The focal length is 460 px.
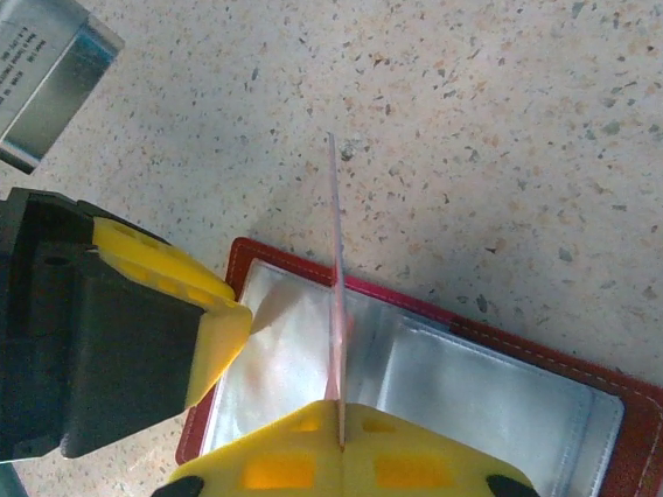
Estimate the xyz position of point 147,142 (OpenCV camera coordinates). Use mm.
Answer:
(-97, -56, 243)

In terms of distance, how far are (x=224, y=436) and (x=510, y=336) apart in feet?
0.40

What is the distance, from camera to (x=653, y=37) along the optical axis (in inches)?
4.51

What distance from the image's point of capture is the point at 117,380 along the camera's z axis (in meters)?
0.13

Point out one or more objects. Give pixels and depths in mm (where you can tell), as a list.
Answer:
- card holder (510, 392): 120 mm
- thin card (337, 265)

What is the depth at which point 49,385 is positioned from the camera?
129 millimetres

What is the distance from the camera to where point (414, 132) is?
15.2cm

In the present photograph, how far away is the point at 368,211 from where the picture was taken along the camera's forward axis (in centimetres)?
16.0

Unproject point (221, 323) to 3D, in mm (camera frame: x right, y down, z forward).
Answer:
(-36, 24, 149)

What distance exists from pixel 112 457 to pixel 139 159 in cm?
16.1

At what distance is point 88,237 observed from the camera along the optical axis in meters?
0.16

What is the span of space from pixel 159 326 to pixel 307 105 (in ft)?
0.33

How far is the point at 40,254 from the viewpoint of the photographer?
0.12 metres

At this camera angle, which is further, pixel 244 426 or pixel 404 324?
pixel 244 426

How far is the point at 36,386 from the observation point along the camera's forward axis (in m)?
0.13

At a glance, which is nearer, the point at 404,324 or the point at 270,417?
the point at 404,324
